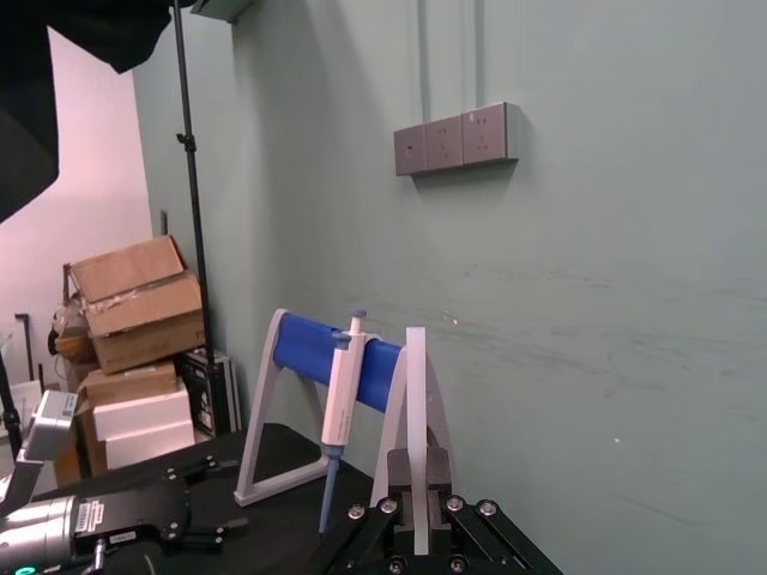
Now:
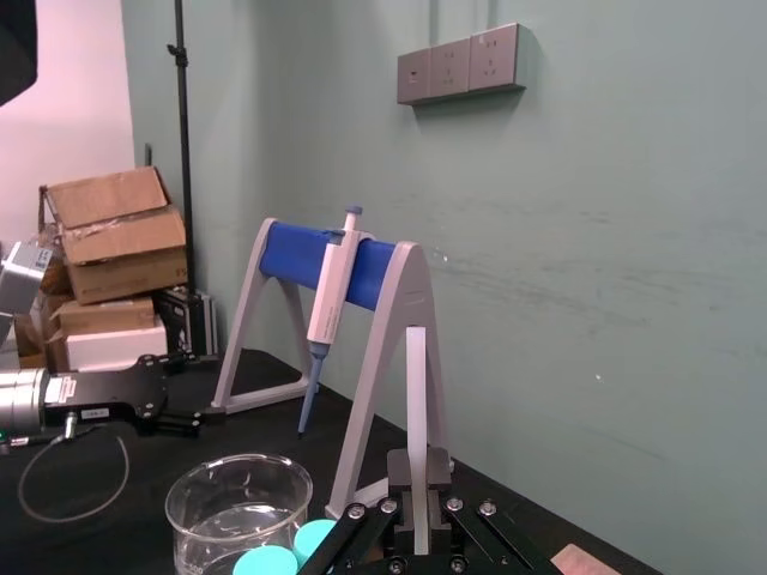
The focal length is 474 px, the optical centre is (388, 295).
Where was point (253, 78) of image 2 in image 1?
[259, 150]
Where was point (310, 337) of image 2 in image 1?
[325, 439]
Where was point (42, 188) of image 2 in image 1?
[66, 266]
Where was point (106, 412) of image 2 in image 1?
[132, 535]
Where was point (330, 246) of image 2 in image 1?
[337, 351]
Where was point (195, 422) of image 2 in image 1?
[218, 538]
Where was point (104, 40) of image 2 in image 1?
[119, 116]
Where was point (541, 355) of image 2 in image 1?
[557, 418]
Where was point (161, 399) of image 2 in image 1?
[184, 515]
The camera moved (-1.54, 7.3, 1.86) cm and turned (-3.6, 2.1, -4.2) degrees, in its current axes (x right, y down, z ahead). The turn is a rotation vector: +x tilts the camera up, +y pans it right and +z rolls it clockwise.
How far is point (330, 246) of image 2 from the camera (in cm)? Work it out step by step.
In image 1: (337, 351)
Lens distortion: small
Corrected for the turn = (337, 351) rotated by (3.6, -2.1, 4.2) degrees = (317, 317)
Parallax in y = 317 − 246 = 71 px
Pixels from centre = 317 − 295 = 22 px
Depth = (focal length × move down − pixels from centre × move ahead) ÷ parallax = (474 × 7.3 − 22 × 1.86) ÷ 71 = (3460.2 − 40.92) ÷ 71 = 3419.28 ÷ 71 = 48.2 cm
